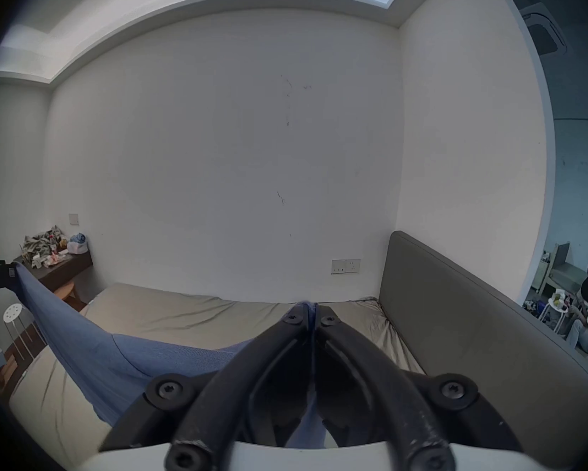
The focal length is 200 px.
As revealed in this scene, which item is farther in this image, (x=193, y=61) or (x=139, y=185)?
(x=139, y=185)

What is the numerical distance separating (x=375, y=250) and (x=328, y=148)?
0.67 m

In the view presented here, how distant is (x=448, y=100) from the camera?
0.55m

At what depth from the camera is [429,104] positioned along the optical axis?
68.5 centimetres

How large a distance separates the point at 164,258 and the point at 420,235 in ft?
4.95

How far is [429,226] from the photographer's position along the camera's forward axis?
2.627 ft

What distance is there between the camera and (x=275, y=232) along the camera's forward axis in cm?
112.0

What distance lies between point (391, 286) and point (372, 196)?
54.0 centimetres

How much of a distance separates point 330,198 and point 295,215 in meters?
0.21

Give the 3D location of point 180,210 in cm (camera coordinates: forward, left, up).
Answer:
(106.3, 66.9, 13.8)

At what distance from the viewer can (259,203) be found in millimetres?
1069

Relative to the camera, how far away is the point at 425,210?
0.83 metres

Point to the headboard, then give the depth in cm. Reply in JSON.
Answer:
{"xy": [468, 319], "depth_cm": 46.6}

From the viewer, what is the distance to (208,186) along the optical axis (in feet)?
3.38

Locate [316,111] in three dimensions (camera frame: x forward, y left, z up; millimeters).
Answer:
(928, -112, 655)

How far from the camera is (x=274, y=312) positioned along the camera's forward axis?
115.4 centimetres

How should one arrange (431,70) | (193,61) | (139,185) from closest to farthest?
(431,70) < (193,61) < (139,185)

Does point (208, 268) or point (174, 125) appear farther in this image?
point (208, 268)
